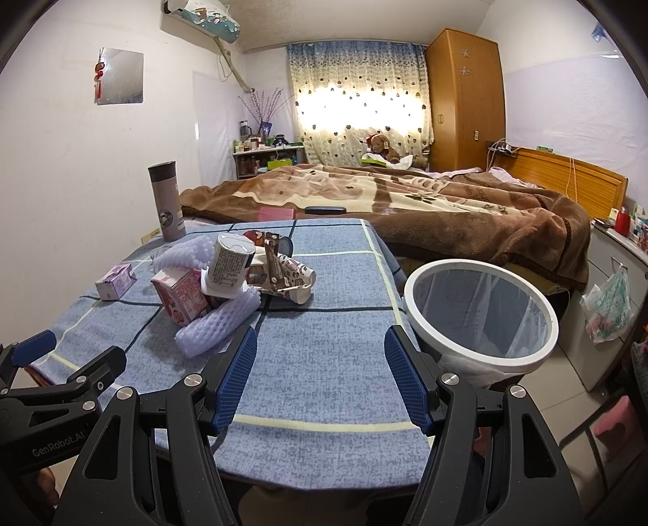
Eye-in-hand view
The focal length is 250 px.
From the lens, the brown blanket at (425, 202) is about 0.9 m away.
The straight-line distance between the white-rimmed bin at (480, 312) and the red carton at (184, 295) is 0.5 m.
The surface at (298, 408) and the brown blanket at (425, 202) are 0.9 m apart.
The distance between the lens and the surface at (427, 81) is 1.9 m.
